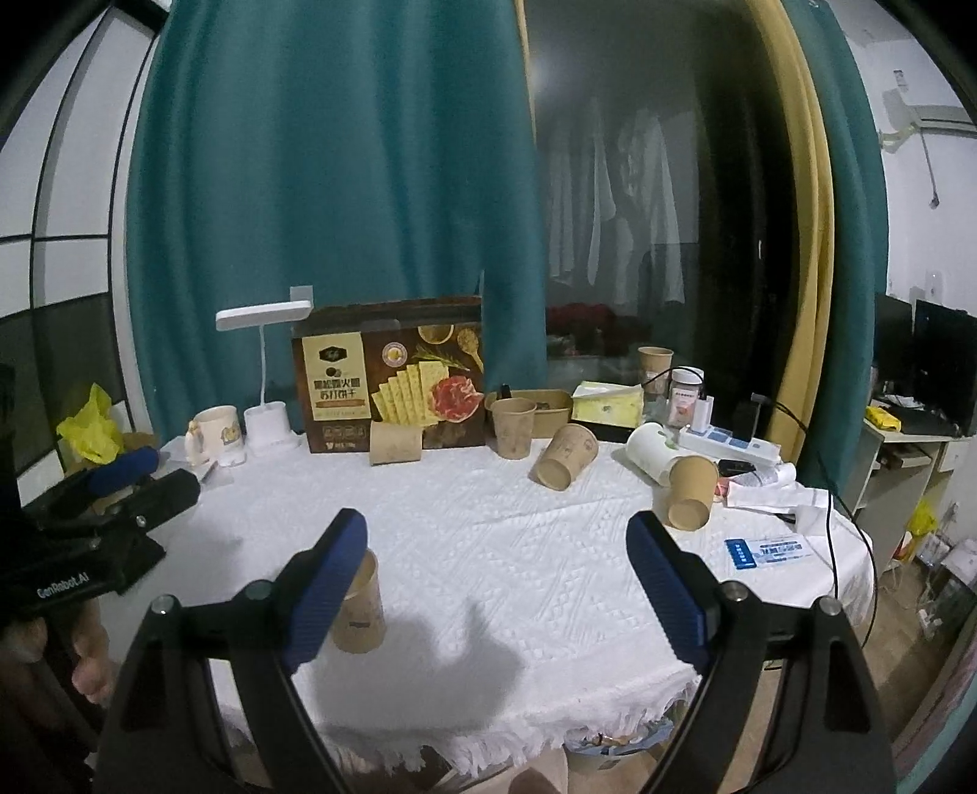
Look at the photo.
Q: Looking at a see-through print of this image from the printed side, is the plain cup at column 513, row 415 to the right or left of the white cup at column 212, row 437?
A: right
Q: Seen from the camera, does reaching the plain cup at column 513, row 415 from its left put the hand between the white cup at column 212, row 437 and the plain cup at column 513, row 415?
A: yes
